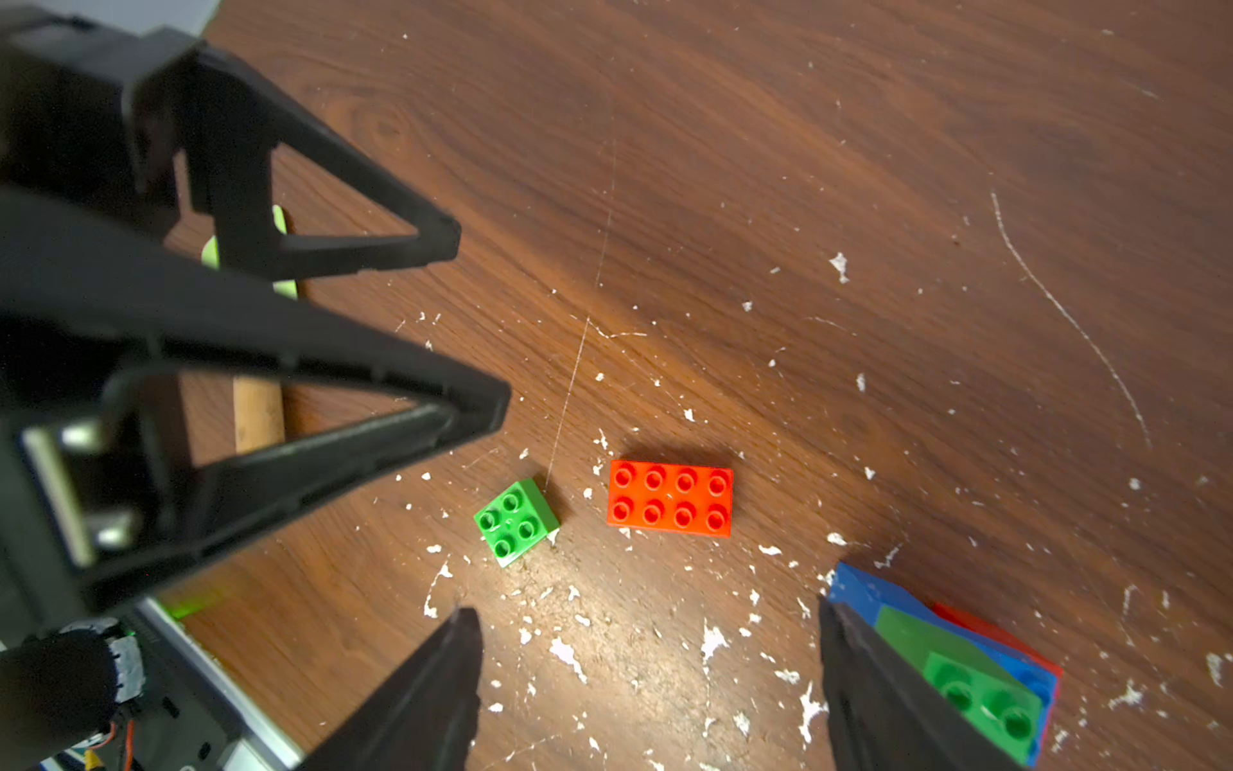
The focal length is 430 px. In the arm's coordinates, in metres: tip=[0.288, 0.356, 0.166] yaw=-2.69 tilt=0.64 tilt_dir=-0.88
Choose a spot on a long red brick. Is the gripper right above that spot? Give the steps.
Long red brick: at (670, 498)
Where the gripper would land: (682, 537)
Offset right in the image ≈ -0.006 m
Offset up in the image ≈ 0.017 m
Image right, in the arm's axes = (cos(yaw), sin(yaw)) = (cos(-2.69), sin(-2.69)) = (-0.900, -0.436)
Image up, in the arm's axes = (-sin(yaw), cos(yaw)) = (0.436, -0.900)
Move = offset right × image right + offset up × image up = -0.006 × (-0.900, -0.436) + 0.017 × (0.436, -0.900) = (0.013, -0.013) m
Target = tip + move = (0.288, 0.356) + (0.013, -0.013) = (0.301, 0.343) m
Distance to move = √(0.013² + (-0.013)²) = 0.018 m
Lined up (within 0.02 m)? 0.018 < 0.02, so yes
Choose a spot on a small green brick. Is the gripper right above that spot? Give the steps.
Small green brick: at (516, 522)
Where the gripper would land: (682, 537)
Offset right in the image ≈ -0.088 m
Offset up in the image ≈ 0.004 m
Image right, in the arm's axes = (cos(yaw), sin(yaw)) = (cos(-2.69), sin(-2.69)) = (-0.900, -0.436)
Image up, in the arm's axes = (-sin(yaw), cos(yaw)) = (0.436, -0.900)
Move = offset right × image right + offset up × image up = -0.088 × (-0.900, -0.436) + 0.004 × (0.436, -0.900) = (0.081, 0.035) m
Target = tip + move = (0.288, 0.356) + (0.081, 0.035) = (0.369, 0.391) m
Distance to move = √(0.081² + 0.035²) = 0.088 m
Lined up (within 0.02 m)? 0.088 ≥ 0.02, so no
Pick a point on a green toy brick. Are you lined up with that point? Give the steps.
Green toy brick: at (968, 674)
Where the gripper would land: (682, 537)
Offset right in the image ≈ 0.090 m
Offset up in the image ≈ -0.021 m
Image right, in the arm's axes = (cos(yaw), sin(yaw)) = (cos(-2.69), sin(-2.69)) = (-0.900, -0.436)
Image up, in the arm's axes = (-sin(yaw), cos(yaw)) = (0.436, -0.900)
Move = offset right × image right + offset up × image up = 0.090 × (-0.900, -0.436) + (-0.021) × (0.436, -0.900) = (-0.090, -0.020) m
Target = tip + move = (0.288, 0.356) + (-0.090, -0.020) = (0.198, 0.336) m
Distance to move = √((-0.090)² + (-0.020)²) = 0.092 m
Lined up (within 0.02 m)? 0.092 ≥ 0.02, so no
